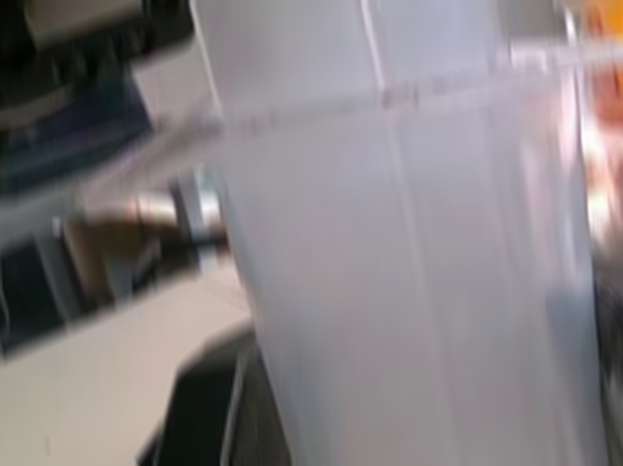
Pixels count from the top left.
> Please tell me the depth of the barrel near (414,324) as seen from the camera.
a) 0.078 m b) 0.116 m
a) 0.078 m
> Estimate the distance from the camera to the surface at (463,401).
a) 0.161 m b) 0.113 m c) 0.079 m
c) 0.079 m
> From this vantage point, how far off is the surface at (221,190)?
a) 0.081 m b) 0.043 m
a) 0.081 m
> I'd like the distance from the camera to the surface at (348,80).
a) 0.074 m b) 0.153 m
a) 0.074 m
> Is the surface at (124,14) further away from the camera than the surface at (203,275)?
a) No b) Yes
a) No
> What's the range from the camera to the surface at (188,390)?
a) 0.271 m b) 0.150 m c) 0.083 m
c) 0.083 m
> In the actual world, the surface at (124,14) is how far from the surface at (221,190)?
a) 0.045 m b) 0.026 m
a) 0.045 m
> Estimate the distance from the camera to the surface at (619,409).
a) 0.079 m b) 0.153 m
a) 0.079 m
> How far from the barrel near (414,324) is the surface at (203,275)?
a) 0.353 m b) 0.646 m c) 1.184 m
b) 0.646 m
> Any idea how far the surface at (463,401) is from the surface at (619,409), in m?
0.015 m
